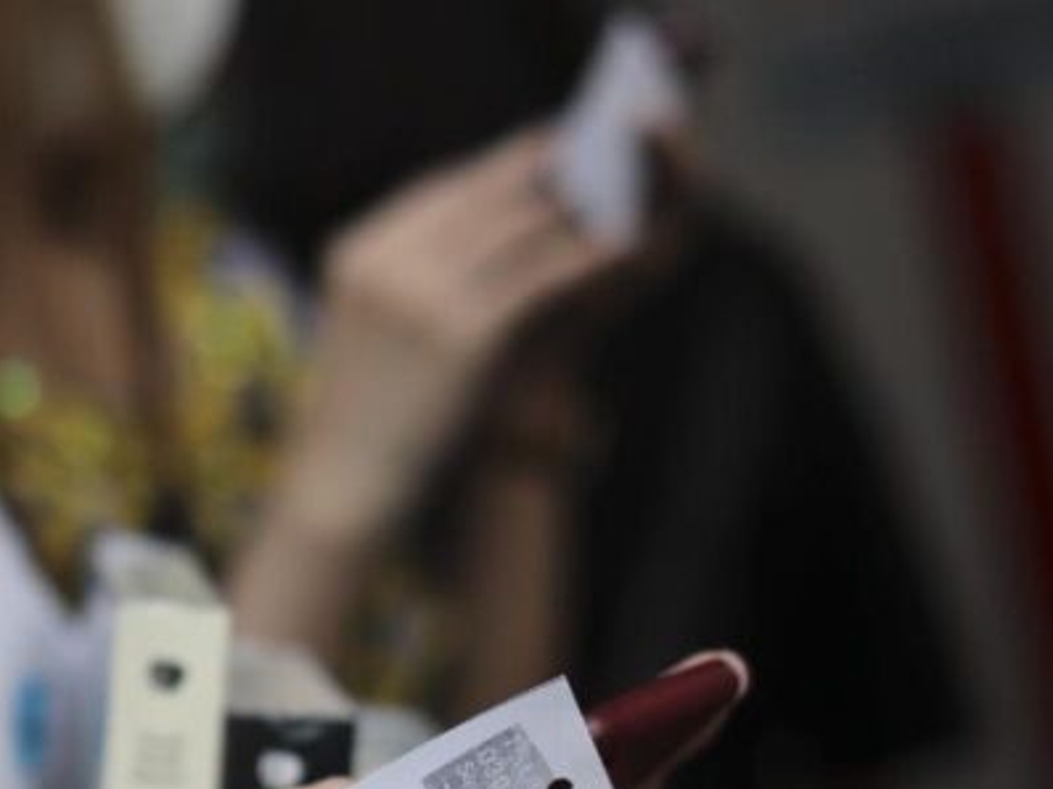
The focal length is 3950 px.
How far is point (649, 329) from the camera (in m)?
1.648
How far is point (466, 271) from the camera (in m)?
1.496
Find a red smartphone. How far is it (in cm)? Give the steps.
Pixel: (668, 721)
Opposite edges: (607, 766), (744, 660)
Apparent span = sqrt((744 - 607)^2 + (766 - 660)^2) = 173 px
Physical span: about 4.5 cm
Distance = focal length * physical span / apparent span = 3950 * 4.5 / 173 = 102.7 cm
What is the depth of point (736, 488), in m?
1.644
